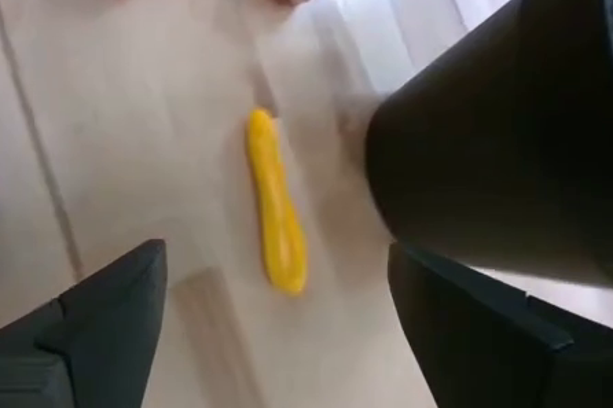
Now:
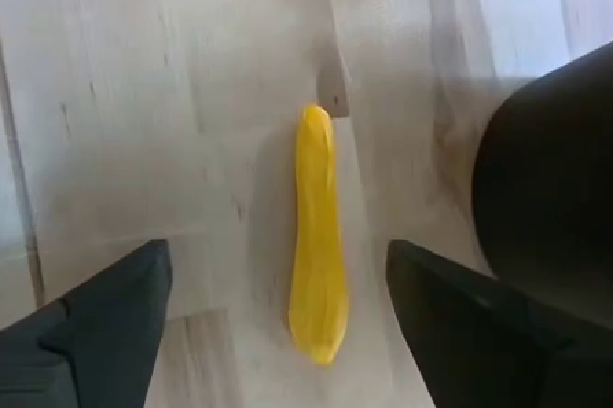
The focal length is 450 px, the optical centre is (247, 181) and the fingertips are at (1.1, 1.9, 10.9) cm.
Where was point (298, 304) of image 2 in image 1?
[271, 253]
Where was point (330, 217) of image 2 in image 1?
[282, 185]
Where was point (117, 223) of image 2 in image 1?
[130, 211]
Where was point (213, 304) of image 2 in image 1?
[209, 263]
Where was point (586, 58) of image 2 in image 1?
[424, 71]
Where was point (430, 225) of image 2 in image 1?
[346, 189]
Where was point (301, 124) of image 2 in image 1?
[250, 124]
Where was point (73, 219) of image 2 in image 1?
[96, 212]
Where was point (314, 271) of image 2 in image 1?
[279, 227]
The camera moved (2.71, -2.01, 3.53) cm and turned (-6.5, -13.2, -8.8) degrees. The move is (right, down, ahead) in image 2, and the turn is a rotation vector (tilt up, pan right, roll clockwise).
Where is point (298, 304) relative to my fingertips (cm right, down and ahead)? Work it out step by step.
In image 1: (271, 253)
Lens distortion: small
Without the rotation = (271, 253) rotated by (6.5, 13.2, 8.8) degrees = (369, 214)
Parallax in y = 214 - 304 = -90 px
Pixels from centre = 214 - 181 = 33 px
Depth = (focal length × move down - pixels from centre × move ahead) / parallax = (450 × (-2.01) - 33 × 3.53) / (-90) = (-904.5 - 116.49) / (-90) = -1020.99 / (-90) = 11.3 cm
Right of the camera = (x - centre x) × depth / focal length = (298 - 247) × 11.3 / 450 = 1.3 cm
Down from the camera = (y - centre y) × depth / focal length = (304 - 181) × 11.3 / 450 = 3.1 cm
From the fingertips = (right, down, depth) - fingertips = (1.3, 3.1, 11.3) - (1.1, 1.9, 10.9) = (0.2, 1.2, 0.4) cm
Between the fingers? maybe
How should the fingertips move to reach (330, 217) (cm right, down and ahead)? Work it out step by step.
In image 1: (282, 185)
Lens distortion: small
Without the rotation = (282, 185) rotated by (6.5, 13.2, 8.8) degrees = (393, 147)
Parallax in y = 147 - 217 = -70 px
Pixels from centre = 147 - 181 = -34 px
Depth = (focal length × move down - pixels from centre × move ahead) / parallax = (450 × (-2.01) - (-34) × 3.53) / (-70) = (-904.5 - (-120.02)) / (-70) = -784.48 / (-70) = 11.2 cm
Right of the camera = (x - centre x) × depth / focal length = (330 - 247) × 11.2 / 450 = 2.1 cm
Down from the camera = (y - centre y) × depth / focal length = (217 - 181) × 11.2 / 450 = 0.9 cm
From the fingertips = (right, down, depth) - fingertips = (2.1, 0.9, 11.2) - (1.1, 1.9, 10.9) = (1.0, -1.0, 0.3) cm
Between the fingers? maybe
